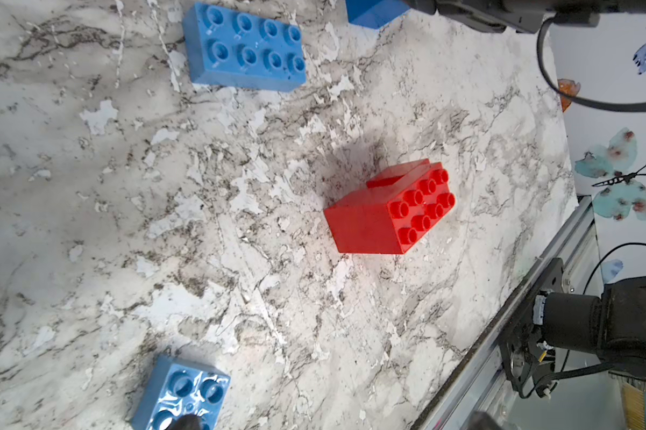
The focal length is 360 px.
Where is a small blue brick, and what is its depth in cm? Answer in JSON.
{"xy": [189, 387], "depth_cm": 16.9}
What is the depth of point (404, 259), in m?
0.304
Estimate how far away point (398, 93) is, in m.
0.308
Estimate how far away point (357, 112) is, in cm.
27.7
